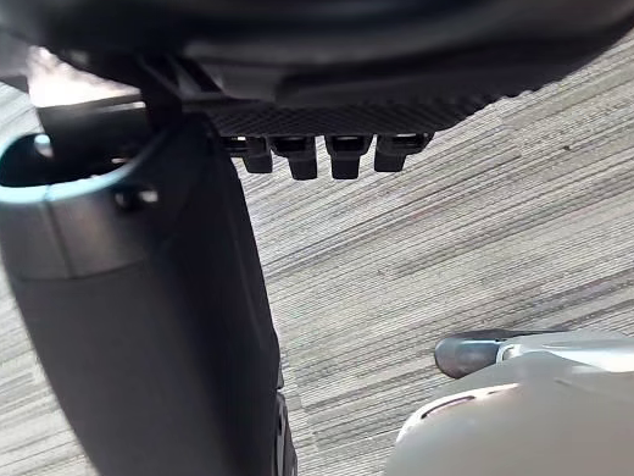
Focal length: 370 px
Question: Say the depth of the point at 417,372.
Answer: Estimated at 55.8 centimetres.

Question: Say the depth of the point at 573,328.
Answer: Estimated at 51.0 centimetres.

Question: Say the depth of the point at 331,191.
Answer: Estimated at 63.5 centimetres.

Question: Say the depth of the point at 73,271.
Answer: Estimated at 3.8 centimetres.

Question: Say the depth of the point at 295,387.
Answer: Estimated at 61.2 centimetres.

Question: Say the depth of the point at 27,120.
Answer: Estimated at 95.0 centimetres.

